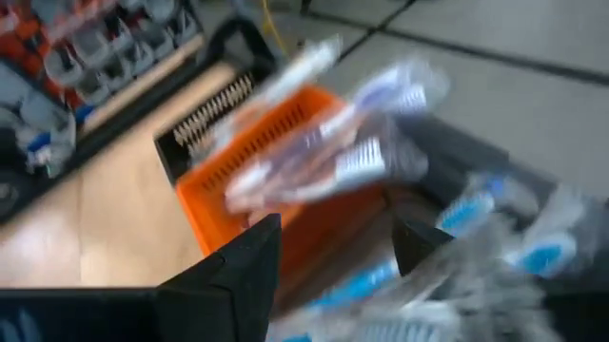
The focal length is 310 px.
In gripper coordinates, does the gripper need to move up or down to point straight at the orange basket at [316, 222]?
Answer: down
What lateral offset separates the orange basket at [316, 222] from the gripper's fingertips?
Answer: 0.4 cm left
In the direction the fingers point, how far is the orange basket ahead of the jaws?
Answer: 8.8 cm
